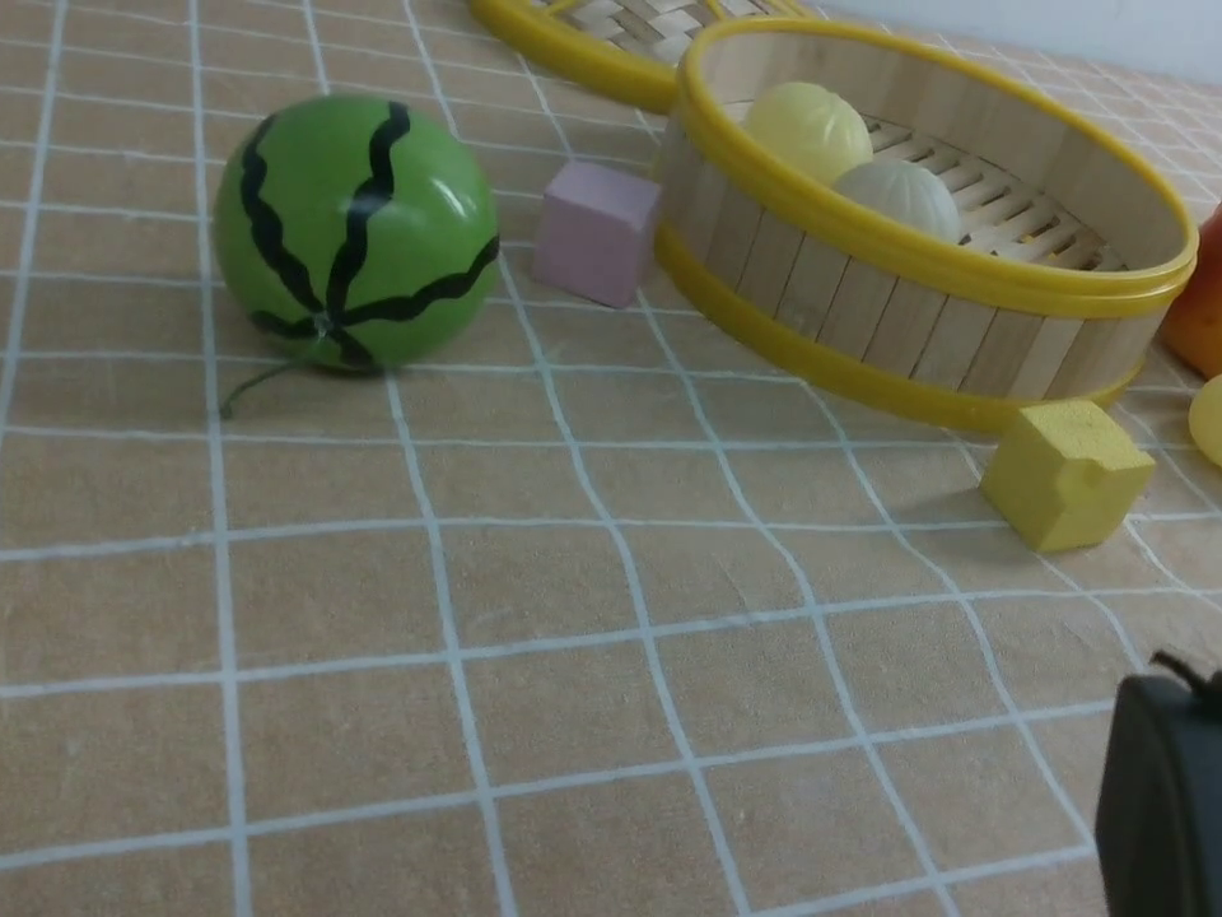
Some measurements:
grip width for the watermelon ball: 7 centimetres.
